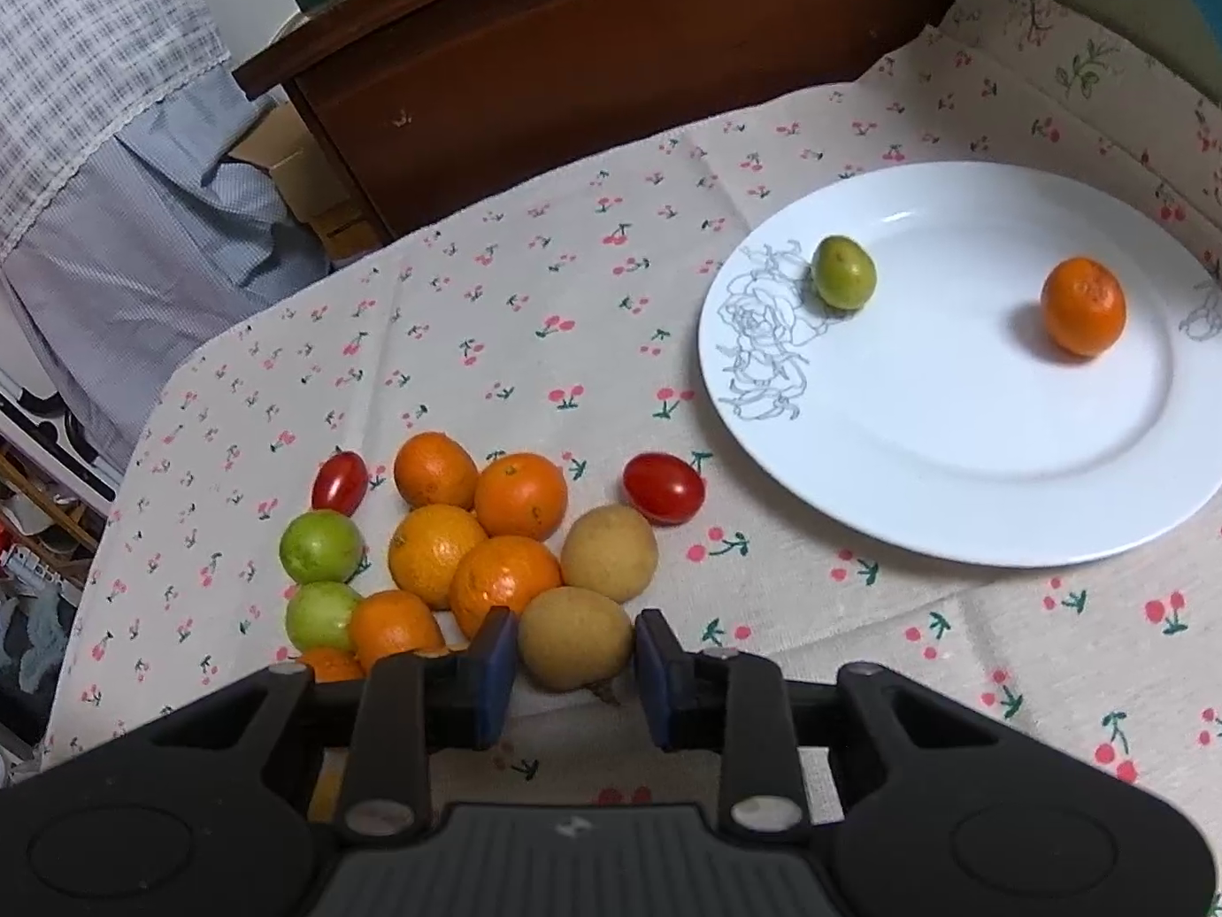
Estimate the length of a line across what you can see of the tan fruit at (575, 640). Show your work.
True size ≈ 2.3 cm
Endpoints: (562, 587), (587, 686)
Apparent size = √((587 − 562)² + (686 − 587)²) = 102 px
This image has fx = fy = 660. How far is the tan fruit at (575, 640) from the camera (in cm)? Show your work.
Depth = focal length × true size / apparent size = 660 × 2.3 / 102 = 14.9 cm
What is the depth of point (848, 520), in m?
0.16
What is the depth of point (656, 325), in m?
0.26
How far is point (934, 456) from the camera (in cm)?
17.1
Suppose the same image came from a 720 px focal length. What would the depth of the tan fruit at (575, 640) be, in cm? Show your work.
Depth = focal length × true size / apparent size = 720 × 2.3 / 102 = 16.2 cm
